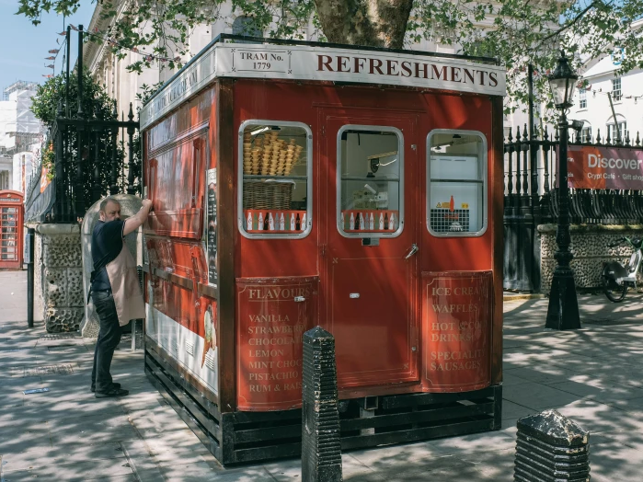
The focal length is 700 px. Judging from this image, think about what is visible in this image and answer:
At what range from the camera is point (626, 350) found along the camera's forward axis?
936 cm

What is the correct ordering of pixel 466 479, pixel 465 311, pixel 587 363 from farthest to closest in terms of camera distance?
pixel 587 363 > pixel 465 311 > pixel 466 479

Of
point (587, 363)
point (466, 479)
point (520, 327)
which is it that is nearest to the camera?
point (466, 479)

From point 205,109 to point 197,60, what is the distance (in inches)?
16.5

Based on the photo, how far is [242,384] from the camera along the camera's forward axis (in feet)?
16.6

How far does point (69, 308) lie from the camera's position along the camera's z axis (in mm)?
10826

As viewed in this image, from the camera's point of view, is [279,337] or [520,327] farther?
[520,327]

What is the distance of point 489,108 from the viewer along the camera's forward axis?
591 centimetres

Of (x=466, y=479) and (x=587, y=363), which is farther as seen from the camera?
(x=587, y=363)

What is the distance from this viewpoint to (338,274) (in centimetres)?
537

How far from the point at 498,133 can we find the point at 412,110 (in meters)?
0.82

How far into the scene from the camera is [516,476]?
2982 mm

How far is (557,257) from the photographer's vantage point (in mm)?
11635

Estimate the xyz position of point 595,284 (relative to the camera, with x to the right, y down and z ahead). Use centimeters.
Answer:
(613, 98, 1570)

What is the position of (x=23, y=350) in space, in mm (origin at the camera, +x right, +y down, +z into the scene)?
(-4041, 1490, 9481)

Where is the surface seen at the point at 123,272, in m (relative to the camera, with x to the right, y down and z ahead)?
(-2.00, 0.32, 7.08)

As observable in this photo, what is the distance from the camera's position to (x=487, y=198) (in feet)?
19.2

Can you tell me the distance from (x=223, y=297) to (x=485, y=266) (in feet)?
7.36

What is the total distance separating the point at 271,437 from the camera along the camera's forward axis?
5139mm

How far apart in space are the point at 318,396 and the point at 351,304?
131cm

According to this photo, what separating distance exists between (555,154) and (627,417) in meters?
10.4

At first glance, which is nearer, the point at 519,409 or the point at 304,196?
the point at 304,196

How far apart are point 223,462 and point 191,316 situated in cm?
134
